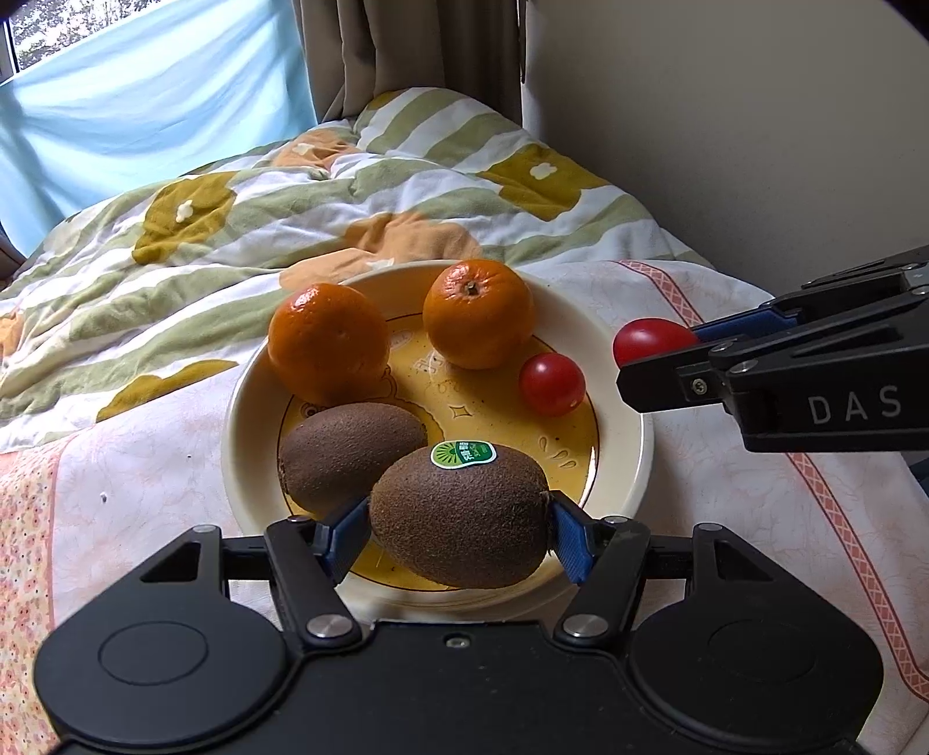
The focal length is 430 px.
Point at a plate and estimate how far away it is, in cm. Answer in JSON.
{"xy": [595, 452], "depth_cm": 20.3}
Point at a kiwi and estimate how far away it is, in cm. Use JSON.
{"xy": [472, 525], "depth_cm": 12.0}
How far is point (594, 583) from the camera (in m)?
0.07
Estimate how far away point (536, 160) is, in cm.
73.1
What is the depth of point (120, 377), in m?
0.51
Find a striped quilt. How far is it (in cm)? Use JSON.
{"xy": [156, 289], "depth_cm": 57.3}
